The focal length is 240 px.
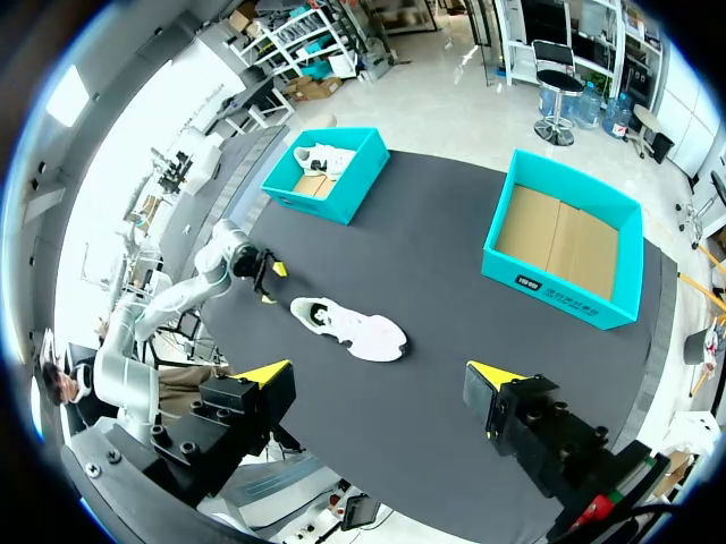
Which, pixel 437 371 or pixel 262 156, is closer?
pixel 437 371

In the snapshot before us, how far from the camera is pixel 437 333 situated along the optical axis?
0.532 m

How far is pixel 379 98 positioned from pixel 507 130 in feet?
5.136

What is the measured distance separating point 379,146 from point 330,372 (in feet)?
2.275

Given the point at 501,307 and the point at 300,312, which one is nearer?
the point at 501,307

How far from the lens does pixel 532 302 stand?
0.470 meters

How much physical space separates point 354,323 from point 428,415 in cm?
27.9

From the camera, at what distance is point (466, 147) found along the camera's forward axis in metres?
1.600

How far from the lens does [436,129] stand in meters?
1.764

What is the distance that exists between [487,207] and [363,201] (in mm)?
377

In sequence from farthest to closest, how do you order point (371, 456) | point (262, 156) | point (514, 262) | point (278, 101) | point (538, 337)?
point (278, 101) → point (262, 156) → point (371, 456) → point (538, 337) → point (514, 262)

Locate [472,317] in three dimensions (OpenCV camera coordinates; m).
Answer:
(0.210, 0.089, 0.514)

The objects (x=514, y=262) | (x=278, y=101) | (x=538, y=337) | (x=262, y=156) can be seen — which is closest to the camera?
(x=514, y=262)

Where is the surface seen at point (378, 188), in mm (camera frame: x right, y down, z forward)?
(-8, -288, 723)

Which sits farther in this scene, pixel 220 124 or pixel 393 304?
pixel 220 124

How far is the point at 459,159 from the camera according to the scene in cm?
159.0

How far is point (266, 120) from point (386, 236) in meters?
4.194

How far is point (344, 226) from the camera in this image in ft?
2.376

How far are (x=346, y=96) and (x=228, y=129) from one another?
2.499m

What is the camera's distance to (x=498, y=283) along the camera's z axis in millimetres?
513

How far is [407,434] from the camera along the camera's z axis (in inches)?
18.83

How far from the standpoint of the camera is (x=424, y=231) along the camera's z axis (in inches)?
24.44

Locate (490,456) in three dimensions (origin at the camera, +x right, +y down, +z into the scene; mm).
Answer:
(252, 408, 392)
